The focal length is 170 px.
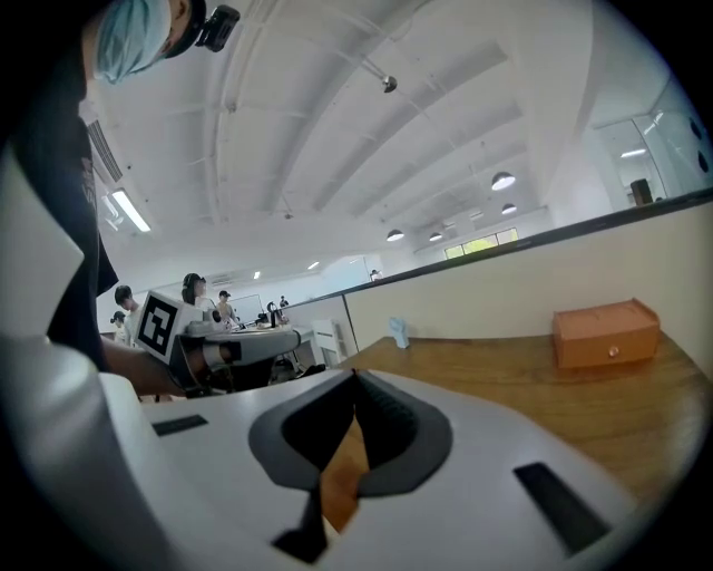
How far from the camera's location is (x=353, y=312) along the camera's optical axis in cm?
100.3

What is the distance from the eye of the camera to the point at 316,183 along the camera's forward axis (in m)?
3.557

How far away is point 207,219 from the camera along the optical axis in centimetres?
315.2

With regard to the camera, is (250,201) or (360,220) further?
(360,220)

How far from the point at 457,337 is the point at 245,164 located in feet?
12.453

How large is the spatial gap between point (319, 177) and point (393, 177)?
1.871 meters

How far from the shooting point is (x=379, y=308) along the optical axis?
2.717ft

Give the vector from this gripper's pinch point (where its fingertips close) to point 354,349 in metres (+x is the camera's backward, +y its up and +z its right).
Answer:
(-0.976, -0.369, -0.023)

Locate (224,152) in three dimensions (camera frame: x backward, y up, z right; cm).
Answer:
(-180.5, 212.1, -213.0)

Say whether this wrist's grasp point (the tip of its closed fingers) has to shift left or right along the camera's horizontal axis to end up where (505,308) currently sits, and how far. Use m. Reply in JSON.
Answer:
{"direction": "right", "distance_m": 0.445}

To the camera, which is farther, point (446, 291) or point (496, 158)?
point (496, 158)

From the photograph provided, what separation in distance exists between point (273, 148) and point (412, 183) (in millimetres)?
3408

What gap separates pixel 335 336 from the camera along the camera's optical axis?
1122 millimetres

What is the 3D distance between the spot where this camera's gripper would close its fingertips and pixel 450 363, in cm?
44.3

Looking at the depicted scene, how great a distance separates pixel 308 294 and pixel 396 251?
11.467ft

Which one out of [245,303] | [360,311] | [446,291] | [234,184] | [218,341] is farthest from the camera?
[245,303]

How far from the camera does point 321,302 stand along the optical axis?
1.284m

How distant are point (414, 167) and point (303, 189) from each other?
2755mm

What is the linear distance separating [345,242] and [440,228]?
355.9cm

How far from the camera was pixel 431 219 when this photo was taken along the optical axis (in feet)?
18.973

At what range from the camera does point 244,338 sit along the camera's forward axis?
0.535 feet

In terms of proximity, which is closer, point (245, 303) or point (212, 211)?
point (212, 211)

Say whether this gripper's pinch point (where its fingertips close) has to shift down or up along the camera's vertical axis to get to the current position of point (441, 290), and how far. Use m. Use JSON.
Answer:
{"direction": "up", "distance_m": 0.038}

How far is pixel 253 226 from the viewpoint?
3.815m

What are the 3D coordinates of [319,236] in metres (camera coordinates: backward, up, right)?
(-4.740, 1.443, -1.172)

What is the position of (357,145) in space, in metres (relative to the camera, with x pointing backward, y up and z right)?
(-2.786, 2.807, -0.045)

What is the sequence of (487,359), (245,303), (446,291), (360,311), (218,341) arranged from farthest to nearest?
(245,303), (360,311), (446,291), (487,359), (218,341)
